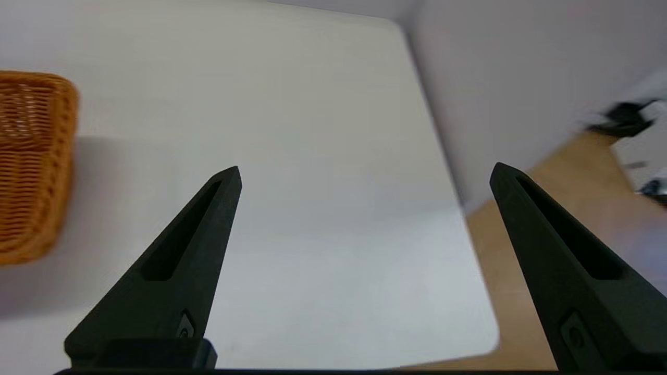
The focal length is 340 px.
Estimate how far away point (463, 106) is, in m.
0.475
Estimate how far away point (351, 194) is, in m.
0.433
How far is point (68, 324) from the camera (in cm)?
29.2
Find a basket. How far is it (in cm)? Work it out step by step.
Position in the image: (38, 94)
Opposite edges: (38, 73), (38, 257)
Size in pixels = 257 − 73 = 184 px
Physical size ≈ 17.2 cm
Distance = focal length × physical size / size in pixels = 340 × 17.2 / 184 = 31.8 cm
